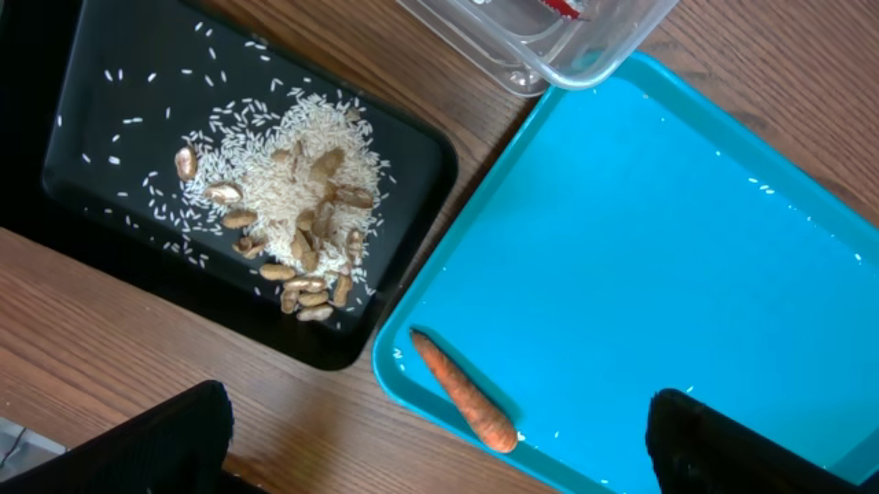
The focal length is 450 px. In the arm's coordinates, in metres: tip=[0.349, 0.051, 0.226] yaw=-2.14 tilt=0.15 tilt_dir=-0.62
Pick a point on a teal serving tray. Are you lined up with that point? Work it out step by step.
Teal serving tray: at (651, 265)
Spot straight below the gripper: (437, 200)
Error right in the picture: about 0.157 m
Error up in the picture: about -0.048 m
Picture right, in the arm's axes = (cos(yaw), sin(yaw)) = (cos(-2.14), sin(-2.14)) = (-0.539, -0.842)
Picture up, in the arm's axes = (-sin(yaw), cos(yaw)) = (0.842, -0.539)
Move = error right * picture right + error up * picture up = 0.157 * (-0.539, -0.842) + (-0.048) * (0.842, -0.539) = (-0.125, -0.106) m
Target = tip + move = (0.349, 0.051) + (-0.125, -0.106) = (0.224, -0.055) m
Length of the move = sqrt((-0.125)^2 + (-0.106)^2) = 0.164 m
Lined up (within 0.02 m)? 0.164 >= 0.02, so no
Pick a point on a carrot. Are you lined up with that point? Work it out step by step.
Carrot: at (486, 419)
Spot straight below the gripper: (437, 200)
Error right in the picture: about 0.038 m
Error up in the picture: about -0.169 m
Picture right, in the arm's axes = (cos(yaw), sin(yaw)) = (cos(-2.14), sin(-2.14)) = (-0.539, -0.842)
Picture up, in the arm's axes = (-sin(yaw), cos(yaw)) = (0.842, -0.539)
Move = error right * picture right + error up * picture up = 0.038 * (-0.539, -0.842) + (-0.169) * (0.842, -0.539) = (-0.163, 0.059) m
Target = tip + move = (0.349, 0.051) + (-0.163, 0.059) = (0.186, 0.110) m
Length of the move = sqrt((-0.163)^2 + 0.059^2) = 0.173 m
Lined up (within 0.02 m)? 0.173 >= 0.02, so no
